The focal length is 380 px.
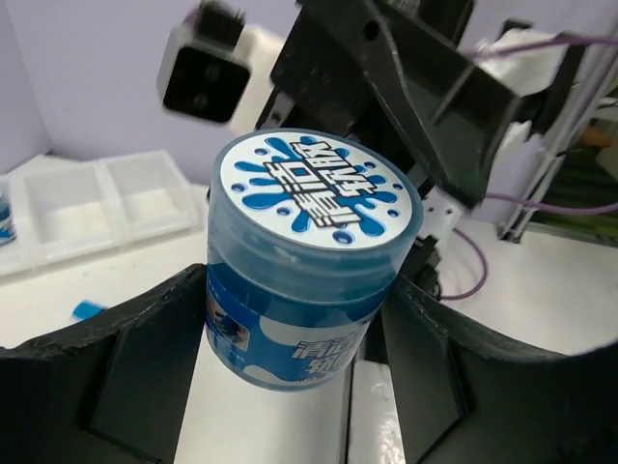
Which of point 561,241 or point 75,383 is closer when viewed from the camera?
point 75,383

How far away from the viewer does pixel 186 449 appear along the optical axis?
39.0cm

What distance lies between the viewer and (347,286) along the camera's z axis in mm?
93

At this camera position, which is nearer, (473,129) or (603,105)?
(473,129)

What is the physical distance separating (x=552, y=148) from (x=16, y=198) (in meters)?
0.87

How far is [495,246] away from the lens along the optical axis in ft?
2.42

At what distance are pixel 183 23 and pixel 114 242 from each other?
1.498 feet

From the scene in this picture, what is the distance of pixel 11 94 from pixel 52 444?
88.9 cm

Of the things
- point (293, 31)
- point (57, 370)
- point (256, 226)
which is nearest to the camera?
point (57, 370)

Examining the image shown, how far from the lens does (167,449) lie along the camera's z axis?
109 millimetres

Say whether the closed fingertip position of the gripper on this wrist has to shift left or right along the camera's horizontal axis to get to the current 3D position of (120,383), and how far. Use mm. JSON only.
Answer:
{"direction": "left", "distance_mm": 35}

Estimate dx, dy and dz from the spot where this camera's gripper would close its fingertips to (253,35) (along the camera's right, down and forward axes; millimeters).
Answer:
(-25, -130, 64)

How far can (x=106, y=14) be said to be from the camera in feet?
2.13

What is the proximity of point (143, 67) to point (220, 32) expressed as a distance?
596mm

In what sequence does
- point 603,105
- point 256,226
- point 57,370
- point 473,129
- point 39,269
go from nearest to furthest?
point 57,370, point 256,226, point 473,129, point 39,269, point 603,105

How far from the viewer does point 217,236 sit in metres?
0.10

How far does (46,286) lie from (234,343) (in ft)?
1.77

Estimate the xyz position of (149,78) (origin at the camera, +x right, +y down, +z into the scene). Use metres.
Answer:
(-0.301, -0.295, 0.709)

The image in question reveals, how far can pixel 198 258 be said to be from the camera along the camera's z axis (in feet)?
2.01

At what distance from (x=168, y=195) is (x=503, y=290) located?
0.64 metres

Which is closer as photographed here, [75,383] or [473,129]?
[75,383]

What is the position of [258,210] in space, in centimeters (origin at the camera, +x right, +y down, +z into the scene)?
(-1.2, -0.6, 8.9)

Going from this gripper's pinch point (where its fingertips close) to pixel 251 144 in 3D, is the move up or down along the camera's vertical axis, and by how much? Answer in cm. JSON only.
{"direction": "up", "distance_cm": 4.4}

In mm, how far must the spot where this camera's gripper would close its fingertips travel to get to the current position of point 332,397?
357

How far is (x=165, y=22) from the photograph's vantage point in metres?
0.65

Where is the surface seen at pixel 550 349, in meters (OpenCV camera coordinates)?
(0.359, 0.169, 0.556)

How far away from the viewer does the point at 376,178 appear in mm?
114
